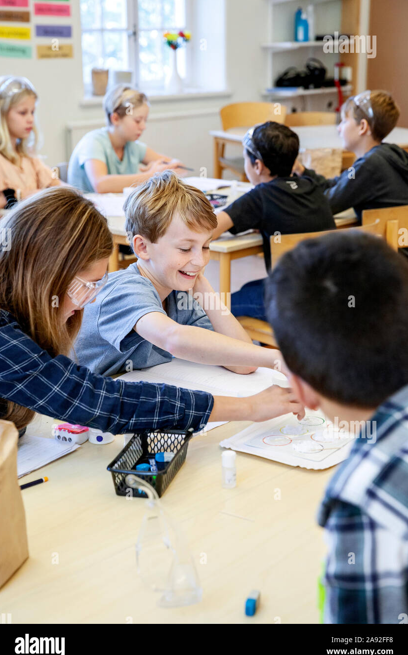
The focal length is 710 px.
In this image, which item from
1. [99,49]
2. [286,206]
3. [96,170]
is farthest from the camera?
[99,49]

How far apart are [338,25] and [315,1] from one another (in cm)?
34

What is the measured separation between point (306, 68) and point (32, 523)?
18.6 ft

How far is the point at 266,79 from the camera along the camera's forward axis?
19.6ft

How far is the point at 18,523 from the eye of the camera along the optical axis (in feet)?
3.11

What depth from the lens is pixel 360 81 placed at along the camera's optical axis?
20.5 feet

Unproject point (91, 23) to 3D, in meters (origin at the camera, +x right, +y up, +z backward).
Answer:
(-0.81, 2.19, -5.08)

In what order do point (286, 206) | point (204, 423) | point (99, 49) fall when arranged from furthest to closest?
point (99, 49) → point (286, 206) → point (204, 423)

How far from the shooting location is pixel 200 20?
18.6 ft

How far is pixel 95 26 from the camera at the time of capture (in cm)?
511

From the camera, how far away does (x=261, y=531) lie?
105 centimetres

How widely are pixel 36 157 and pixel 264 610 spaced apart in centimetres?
311

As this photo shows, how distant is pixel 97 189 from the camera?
141 inches

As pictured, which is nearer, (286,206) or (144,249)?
(144,249)

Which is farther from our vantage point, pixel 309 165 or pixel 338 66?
pixel 338 66

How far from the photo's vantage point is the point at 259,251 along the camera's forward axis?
2.93 metres

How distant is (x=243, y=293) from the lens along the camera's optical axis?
2867 millimetres

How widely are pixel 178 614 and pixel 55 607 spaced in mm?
159

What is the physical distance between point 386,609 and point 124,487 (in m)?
0.61

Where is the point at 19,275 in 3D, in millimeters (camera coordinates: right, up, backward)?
(-323, 91, -1236)

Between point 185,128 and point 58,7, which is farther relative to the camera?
point 185,128

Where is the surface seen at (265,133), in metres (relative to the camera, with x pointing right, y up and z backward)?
(0.25, 0.77, -2.80)

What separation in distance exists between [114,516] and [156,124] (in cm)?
461
